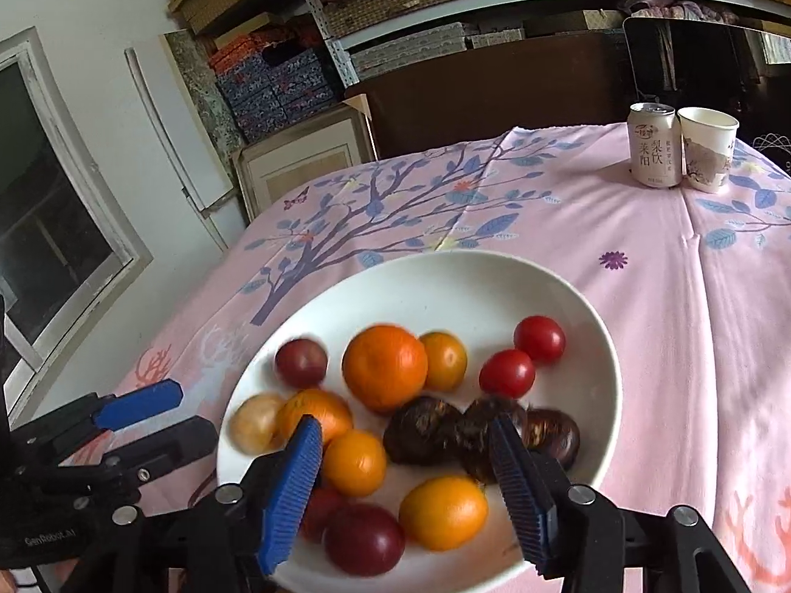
Q1. If the image were flipped only top to bottom, which side of the paper cup would the orange at (x=386, y=364) be on, left or right?
A) right
B) left
A1. B) left

Q2. From the camera's view, would pushing the paper cup on its right side make it slide toward the orange at (x=386, y=364)?
A) no
B) yes
A2. B) yes

Q3. Treating the image as a 2D array with row 0 at the bottom, is the paper cup in a lower-numbered row than the orange at (x=386, y=364)?
A) yes
B) no
A3. B) no

